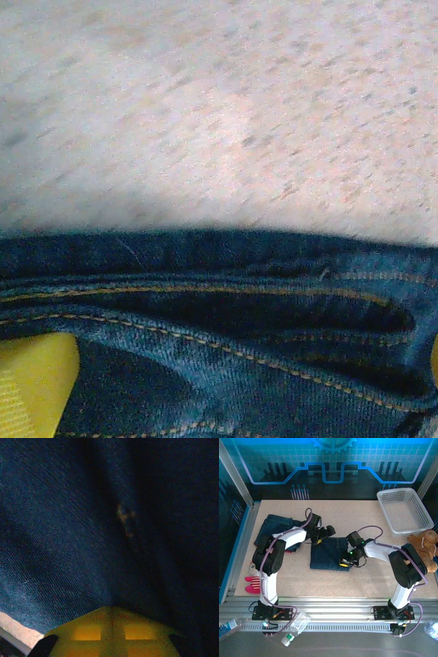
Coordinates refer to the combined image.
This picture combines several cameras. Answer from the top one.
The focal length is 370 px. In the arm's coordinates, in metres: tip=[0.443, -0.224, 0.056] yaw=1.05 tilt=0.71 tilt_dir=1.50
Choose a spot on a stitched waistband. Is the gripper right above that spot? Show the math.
Stitched waistband: at (227, 312)
Where the gripper would land: (192, 304)
Error right in the image ≈ 0.014 m
Error up in the image ≈ -0.006 m
Image right, in the arm's axes = (cos(yaw), sin(yaw)) = (cos(1.05), sin(1.05)) = (0.498, 0.867)
Image up, in the arm's axes = (-sin(yaw), cos(yaw)) = (-0.867, 0.498)
Move = error right × image right + error up × image up = 0.014 × (0.498, 0.867) + (-0.006) × (-0.867, 0.498) = (0.012, 0.009) m
New position = tip + move = (0.443, -0.224) + (0.012, 0.009) = (0.455, -0.215) m
Length of the move = √(0.012² + 0.009²) = 0.015 m
Lined up (within 0.02 m)? 0.015 < 0.02, so yes
